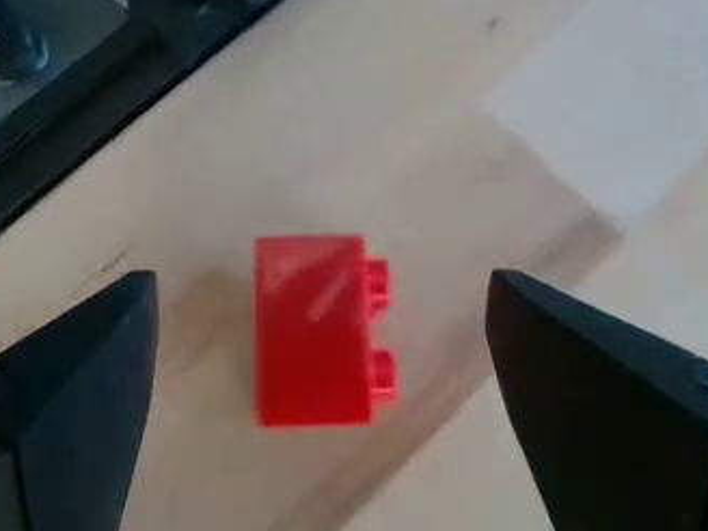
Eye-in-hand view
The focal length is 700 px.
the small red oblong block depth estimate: 4.8 in
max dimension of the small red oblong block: 1.3 in
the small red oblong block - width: 0.8 in
